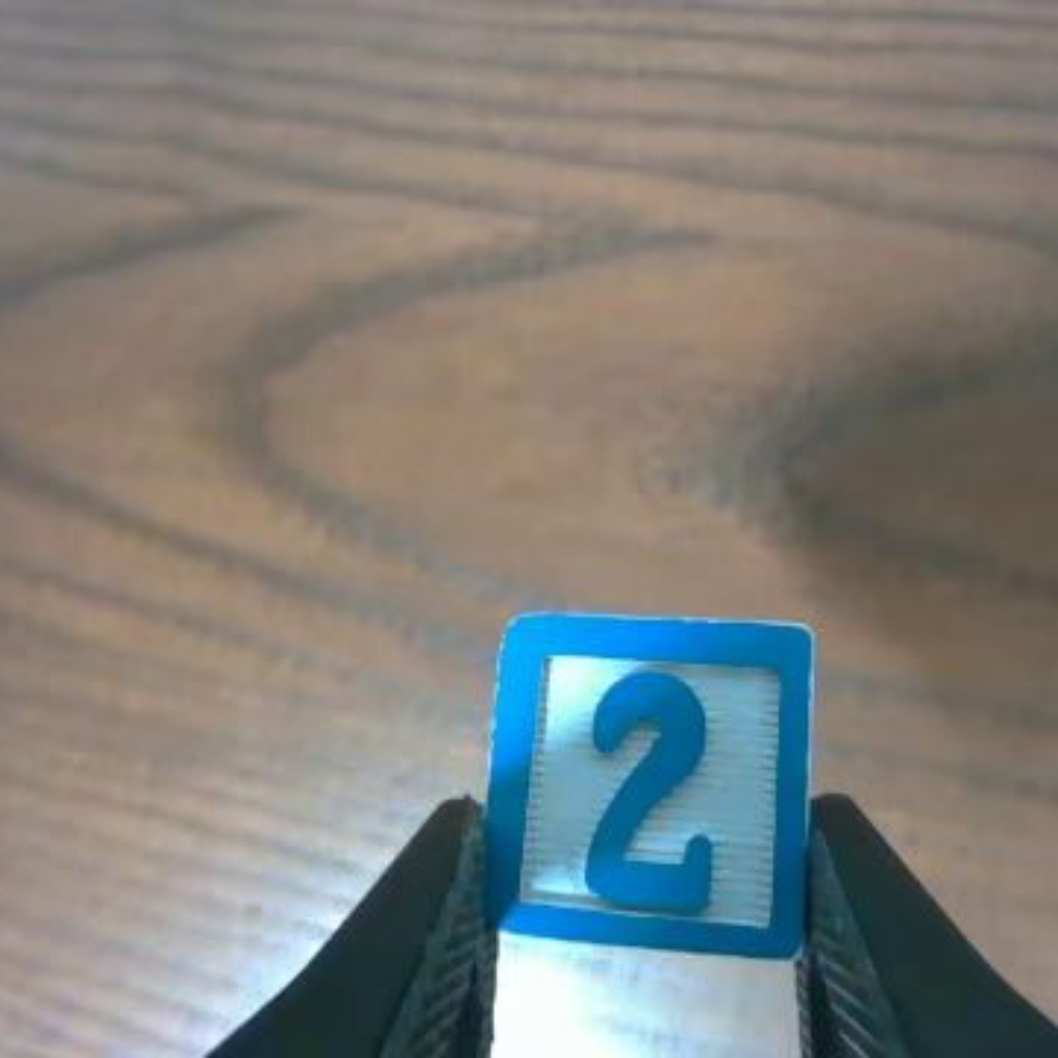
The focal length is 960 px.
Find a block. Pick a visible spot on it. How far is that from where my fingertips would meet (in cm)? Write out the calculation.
Where the fingertips would meet: at (626, 875), depth: about 9.5 cm
Block: at (653, 706), depth: about 8.7 cm
Forward = object depth - fingertip depth = 8.7 - 9.5 = -0.8 cm
Right of the fingertips: about 0.2 cm
Down from the fingertips: about -1.8 cm
Straight-line distance = sqrt(forward^2 + right^2 + down^2) = sqrt((-0.8)^2 + 0.2^2 + (-1.8)^2) = 2.0 cm
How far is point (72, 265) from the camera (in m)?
0.21
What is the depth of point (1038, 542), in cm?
16.1
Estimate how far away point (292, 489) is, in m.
0.19
